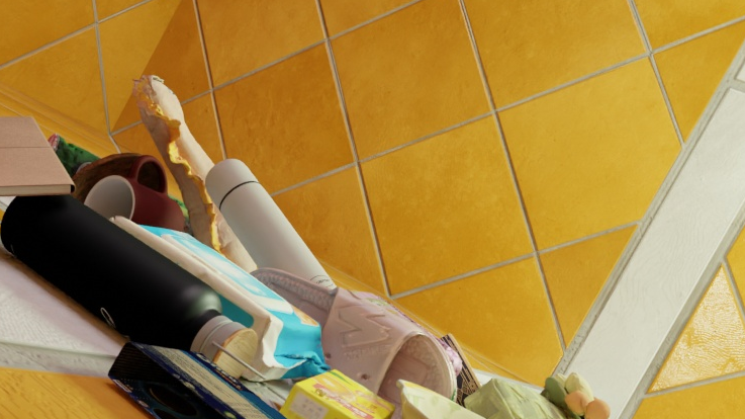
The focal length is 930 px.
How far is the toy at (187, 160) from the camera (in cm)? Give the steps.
Edge pixels: (148, 74), (232, 261)
Physical size ≈ 22.6 cm
Size in pixels = √((232 - 148)² + (261 - 74)²) = 205 px
Distance = focal length × physical size / size in pixels = 930 × 22.6 / 205 = 102.5 cm
